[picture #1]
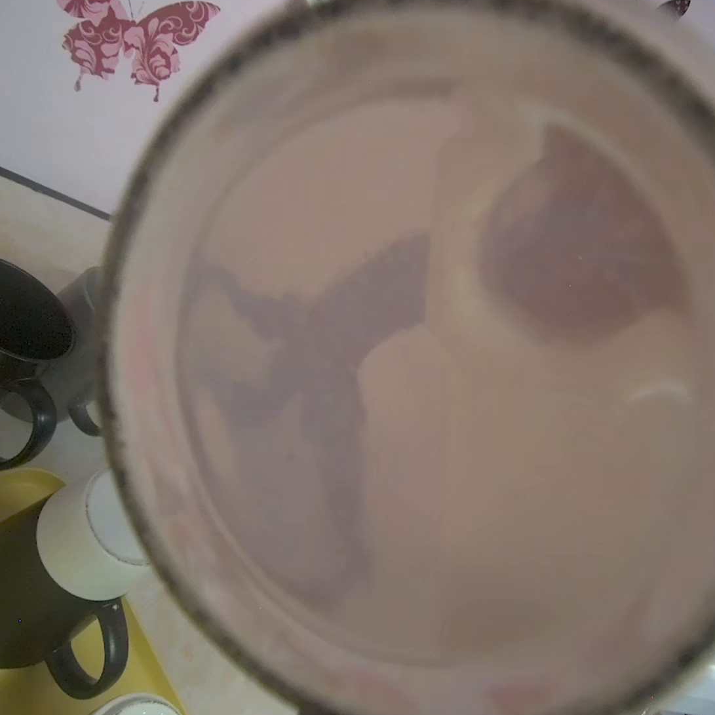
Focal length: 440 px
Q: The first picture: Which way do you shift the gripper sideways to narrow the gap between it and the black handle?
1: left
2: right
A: 1: left
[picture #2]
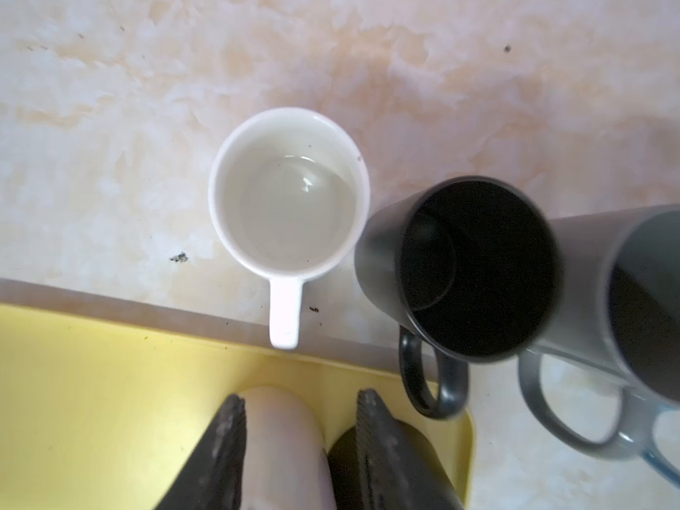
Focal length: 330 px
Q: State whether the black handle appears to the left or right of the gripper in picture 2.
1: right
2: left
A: 1: right
